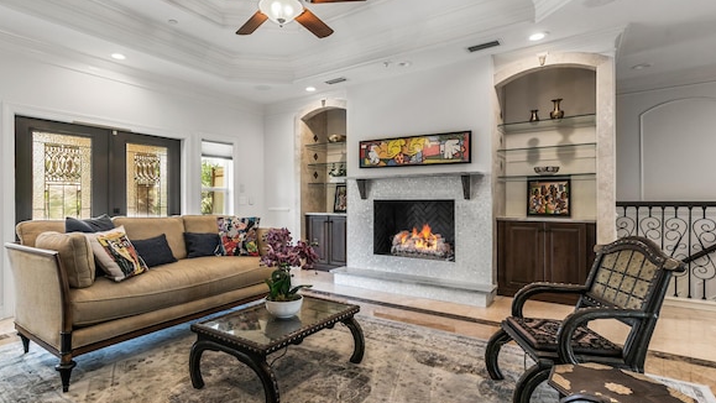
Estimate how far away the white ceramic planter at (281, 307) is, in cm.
248.8
